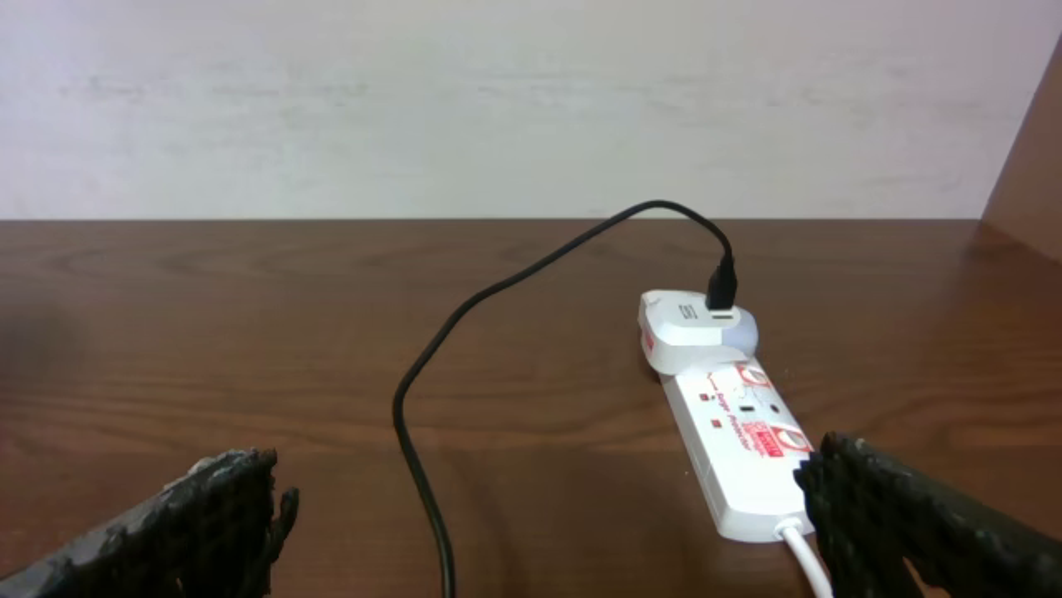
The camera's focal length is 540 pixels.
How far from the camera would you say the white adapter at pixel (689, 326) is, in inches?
13.3
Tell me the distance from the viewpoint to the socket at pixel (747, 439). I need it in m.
0.297
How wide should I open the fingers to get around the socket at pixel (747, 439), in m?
0.066
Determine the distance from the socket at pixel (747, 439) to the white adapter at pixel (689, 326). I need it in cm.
7.5
